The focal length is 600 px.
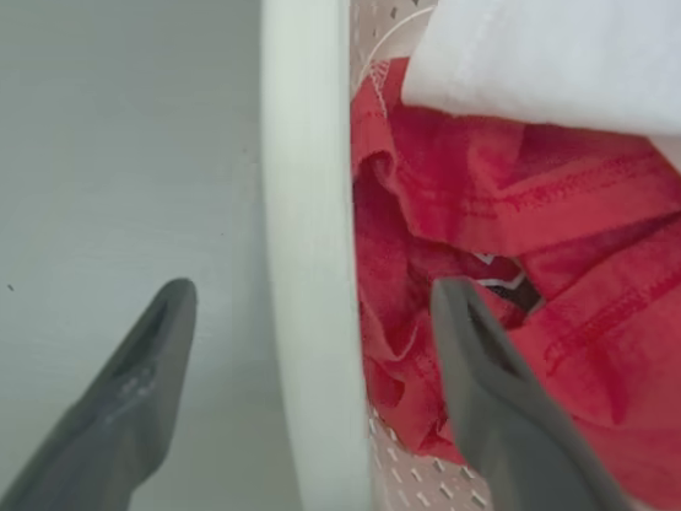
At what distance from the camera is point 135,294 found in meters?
0.244

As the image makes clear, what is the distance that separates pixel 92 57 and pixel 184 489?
0.591 feet

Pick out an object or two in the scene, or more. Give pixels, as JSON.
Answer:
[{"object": "handle", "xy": [303, 179]}]

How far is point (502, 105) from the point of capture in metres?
0.143

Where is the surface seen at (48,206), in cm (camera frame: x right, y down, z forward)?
(-12.2, -2.0, 24.7)

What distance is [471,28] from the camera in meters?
0.139

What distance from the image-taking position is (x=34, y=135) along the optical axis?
0.812 feet

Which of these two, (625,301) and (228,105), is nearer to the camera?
(625,301)

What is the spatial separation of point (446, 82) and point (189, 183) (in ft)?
0.455

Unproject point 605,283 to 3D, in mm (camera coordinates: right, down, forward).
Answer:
(74, 8, 171)

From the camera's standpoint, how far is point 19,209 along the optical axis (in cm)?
24.6

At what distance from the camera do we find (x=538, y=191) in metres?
0.166

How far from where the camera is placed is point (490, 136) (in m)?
0.166

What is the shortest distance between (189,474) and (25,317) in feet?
0.315

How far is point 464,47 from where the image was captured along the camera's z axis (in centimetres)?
14.0

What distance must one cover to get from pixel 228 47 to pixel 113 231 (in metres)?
0.092
